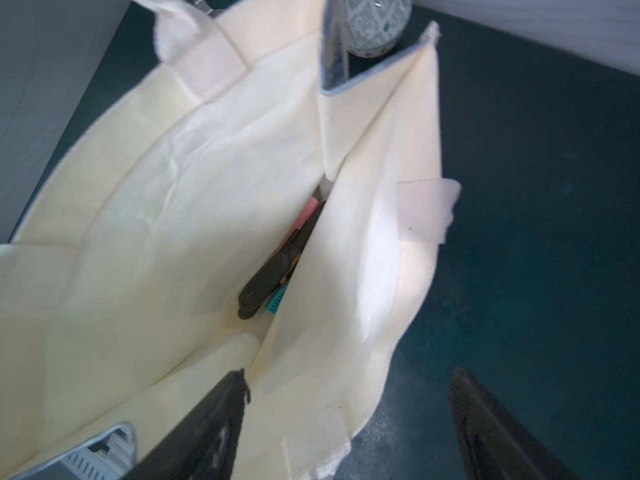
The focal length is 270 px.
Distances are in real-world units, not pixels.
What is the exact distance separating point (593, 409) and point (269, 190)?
1.500 ft

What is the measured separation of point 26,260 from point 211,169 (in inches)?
4.56

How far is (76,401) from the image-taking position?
199 millimetres

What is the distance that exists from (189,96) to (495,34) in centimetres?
46.7

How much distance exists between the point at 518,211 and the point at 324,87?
338 mm

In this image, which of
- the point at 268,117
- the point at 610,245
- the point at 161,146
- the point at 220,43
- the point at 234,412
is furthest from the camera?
the point at 610,245

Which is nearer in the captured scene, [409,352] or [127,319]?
[127,319]

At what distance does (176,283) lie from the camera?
0.273 metres

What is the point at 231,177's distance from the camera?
0.243 meters

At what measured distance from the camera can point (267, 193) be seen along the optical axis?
0.961ft

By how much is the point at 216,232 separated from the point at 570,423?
0.465m

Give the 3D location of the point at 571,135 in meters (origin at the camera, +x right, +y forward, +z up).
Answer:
(0.352, 0.349, 0.137)

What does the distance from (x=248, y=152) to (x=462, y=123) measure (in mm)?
325

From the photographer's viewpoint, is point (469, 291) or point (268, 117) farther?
point (469, 291)

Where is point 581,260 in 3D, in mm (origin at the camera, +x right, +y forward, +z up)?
(343, 328, -25)

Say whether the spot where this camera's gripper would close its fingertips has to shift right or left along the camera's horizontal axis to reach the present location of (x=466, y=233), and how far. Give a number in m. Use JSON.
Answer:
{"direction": "right", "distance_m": 0.199}

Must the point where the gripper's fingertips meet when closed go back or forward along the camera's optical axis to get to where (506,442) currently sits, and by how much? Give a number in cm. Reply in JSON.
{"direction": "back", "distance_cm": 3.4}

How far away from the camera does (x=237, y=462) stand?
0.559 ft

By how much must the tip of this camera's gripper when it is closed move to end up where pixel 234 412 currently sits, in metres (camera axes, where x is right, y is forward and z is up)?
(-0.037, 0.000, -0.006)

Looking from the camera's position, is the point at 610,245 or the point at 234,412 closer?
the point at 234,412

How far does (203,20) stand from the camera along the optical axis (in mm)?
142

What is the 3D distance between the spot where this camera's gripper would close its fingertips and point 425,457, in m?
0.352

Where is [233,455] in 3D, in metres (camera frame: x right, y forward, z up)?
(-0.029, 0.095, -0.069)

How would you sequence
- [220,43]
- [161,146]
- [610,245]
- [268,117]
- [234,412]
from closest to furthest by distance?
[234,412]
[220,43]
[161,146]
[268,117]
[610,245]

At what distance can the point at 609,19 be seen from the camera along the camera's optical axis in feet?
1.079

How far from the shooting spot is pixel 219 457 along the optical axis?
0.088 m

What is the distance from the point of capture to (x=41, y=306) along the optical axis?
173 millimetres
